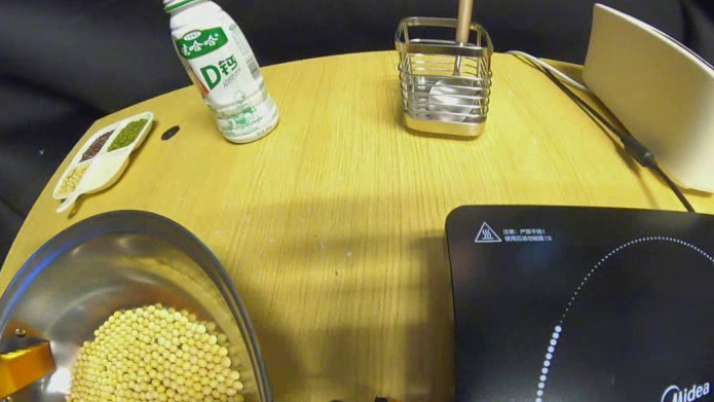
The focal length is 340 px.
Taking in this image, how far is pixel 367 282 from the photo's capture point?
20.1 cm

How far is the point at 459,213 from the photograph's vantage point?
0.169m

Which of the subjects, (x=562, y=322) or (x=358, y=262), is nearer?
(x=562, y=322)

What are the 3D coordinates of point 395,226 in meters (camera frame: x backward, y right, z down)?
(-0.229, 0.027, 0.020)

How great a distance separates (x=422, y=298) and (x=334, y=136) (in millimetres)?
197

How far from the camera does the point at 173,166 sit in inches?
13.11

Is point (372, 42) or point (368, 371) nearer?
point (368, 371)

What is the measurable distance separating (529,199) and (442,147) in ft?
0.300

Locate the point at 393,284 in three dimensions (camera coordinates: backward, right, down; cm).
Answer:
(-19.7, 2.4, 5.8)

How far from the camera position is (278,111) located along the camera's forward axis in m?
0.369

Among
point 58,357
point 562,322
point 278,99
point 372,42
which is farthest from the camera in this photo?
point 372,42

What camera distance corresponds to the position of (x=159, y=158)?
352mm

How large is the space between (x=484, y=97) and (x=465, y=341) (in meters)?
0.222

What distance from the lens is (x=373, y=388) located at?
152 millimetres

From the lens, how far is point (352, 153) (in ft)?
0.957

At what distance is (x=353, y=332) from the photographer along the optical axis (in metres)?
0.178

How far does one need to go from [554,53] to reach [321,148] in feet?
1.927

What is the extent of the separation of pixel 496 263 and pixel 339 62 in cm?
41.0

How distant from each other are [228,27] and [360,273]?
267mm

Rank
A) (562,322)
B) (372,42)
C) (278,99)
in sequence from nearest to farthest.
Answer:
(562,322) → (278,99) → (372,42)

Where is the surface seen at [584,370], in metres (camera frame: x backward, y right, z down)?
(-0.100, 0.102, 0.075)

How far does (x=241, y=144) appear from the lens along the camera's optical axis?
13.22 inches

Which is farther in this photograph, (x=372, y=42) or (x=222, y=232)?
(x=372, y=42)
